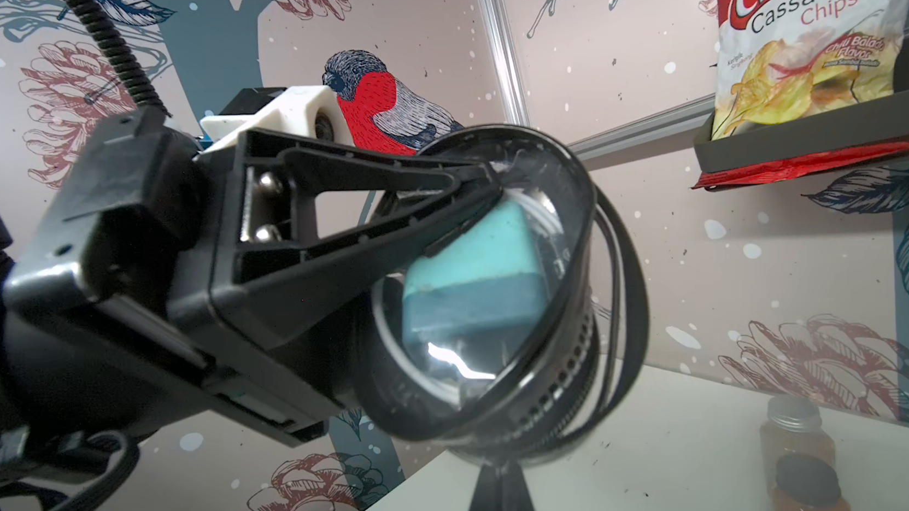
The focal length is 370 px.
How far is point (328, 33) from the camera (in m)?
0.590
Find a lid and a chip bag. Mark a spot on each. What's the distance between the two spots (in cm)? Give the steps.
Lid: pixel (807, 479), depth ≈ 31.1 cm
Chip bag: pixel (815, 6), depth ≈ 36.1 cm
Difference across the image ≈ 41.1 cm
Depth difference = 36.1 - 31.1 = 5.0 cm
Total distance = √(difference across the image² + depth difference²) = √(41.1² + 5.0²) = 41.4 cm
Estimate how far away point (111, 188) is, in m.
0.080
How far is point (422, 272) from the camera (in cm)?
10.9
